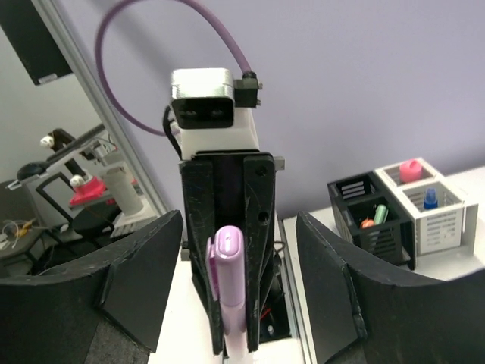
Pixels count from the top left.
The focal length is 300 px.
> Give the horizontal offset in the image from the fingertips to the lilac highlighter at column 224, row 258. (Unit: m)
0.006 metres to the left
> Range to the lilac highlighter? (Unit: m)
About 0.140 metres
